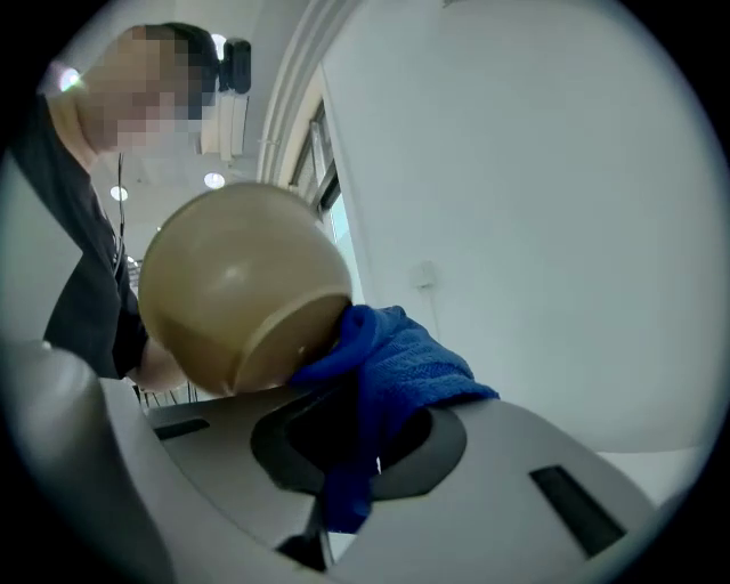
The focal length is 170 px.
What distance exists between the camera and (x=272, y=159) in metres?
3.117

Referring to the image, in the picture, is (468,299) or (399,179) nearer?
(468,299)

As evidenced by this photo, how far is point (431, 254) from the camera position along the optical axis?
560 millimetres

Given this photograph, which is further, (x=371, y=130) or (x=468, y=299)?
(x=371, y=130)

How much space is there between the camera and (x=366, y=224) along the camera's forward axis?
833 mm

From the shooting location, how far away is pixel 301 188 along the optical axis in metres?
3.339

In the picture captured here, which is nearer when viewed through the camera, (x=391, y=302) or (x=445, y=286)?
(x=445, y=286)

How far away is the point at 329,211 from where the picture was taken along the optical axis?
6.567 ft

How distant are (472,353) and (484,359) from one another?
4.1cm

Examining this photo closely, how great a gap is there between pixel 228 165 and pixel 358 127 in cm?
438.6

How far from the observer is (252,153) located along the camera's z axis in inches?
115.22

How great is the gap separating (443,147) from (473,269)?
41.5 cm

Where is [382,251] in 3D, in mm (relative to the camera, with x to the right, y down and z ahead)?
(80, -161, 761)

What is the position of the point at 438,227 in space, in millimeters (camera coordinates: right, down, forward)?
(242, -196, 523)

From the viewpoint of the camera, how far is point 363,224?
2.807 ft

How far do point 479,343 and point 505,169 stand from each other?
49.0 centimetres

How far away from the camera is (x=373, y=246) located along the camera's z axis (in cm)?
80.7
